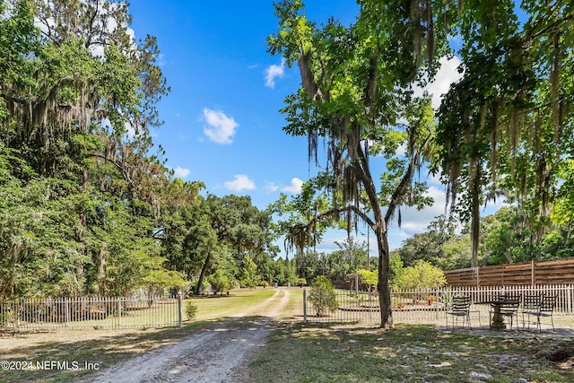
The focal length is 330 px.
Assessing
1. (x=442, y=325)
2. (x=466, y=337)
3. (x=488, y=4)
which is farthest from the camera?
(x=442, y=325)

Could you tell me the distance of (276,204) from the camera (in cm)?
1340

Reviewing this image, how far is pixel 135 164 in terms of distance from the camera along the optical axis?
17.7m

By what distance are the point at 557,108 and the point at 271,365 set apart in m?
6.13

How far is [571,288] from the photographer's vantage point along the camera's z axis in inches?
467

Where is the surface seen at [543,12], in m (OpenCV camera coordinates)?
(4.13, -2.89, 5.38)

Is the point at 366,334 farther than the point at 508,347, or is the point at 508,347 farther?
the point at 366,334

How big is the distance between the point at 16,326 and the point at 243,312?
9.05m

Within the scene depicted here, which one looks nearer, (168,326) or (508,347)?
(508,347)

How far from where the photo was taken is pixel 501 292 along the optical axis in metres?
12.6

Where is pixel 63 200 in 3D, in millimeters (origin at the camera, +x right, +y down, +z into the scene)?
(-9006, 361, 13414)

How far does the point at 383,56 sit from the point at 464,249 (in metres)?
32.5

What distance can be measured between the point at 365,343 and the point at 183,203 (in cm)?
1561

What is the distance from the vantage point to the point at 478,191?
5445 mm

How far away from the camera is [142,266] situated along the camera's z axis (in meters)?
16.1

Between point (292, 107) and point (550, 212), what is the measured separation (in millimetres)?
7362

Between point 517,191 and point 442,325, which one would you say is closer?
point 517,191

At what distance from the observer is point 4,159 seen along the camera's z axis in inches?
423

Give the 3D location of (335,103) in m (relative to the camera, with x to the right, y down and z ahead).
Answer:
(1.26, -2.27, 8.62)

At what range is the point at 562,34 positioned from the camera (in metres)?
5.36

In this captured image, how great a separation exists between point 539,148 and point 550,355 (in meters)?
3.59

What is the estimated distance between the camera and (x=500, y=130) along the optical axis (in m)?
5.35

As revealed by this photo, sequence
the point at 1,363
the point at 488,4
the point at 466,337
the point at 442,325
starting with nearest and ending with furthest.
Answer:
the point at 488,4 < the point at 1,363 < the point at 466,337 < the point at 442,325
